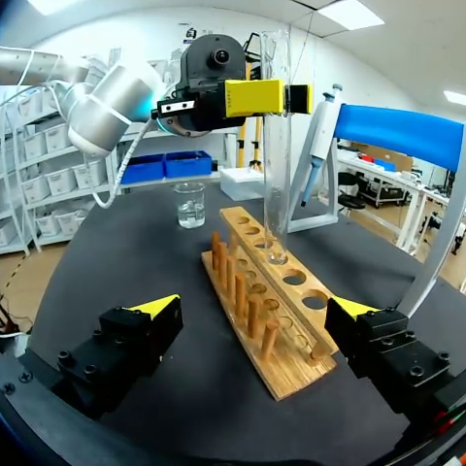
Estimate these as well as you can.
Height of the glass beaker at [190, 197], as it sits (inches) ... 3
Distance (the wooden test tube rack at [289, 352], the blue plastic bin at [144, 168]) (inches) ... 68
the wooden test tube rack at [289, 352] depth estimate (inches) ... 7
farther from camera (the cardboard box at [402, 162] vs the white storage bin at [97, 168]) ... cardboard box
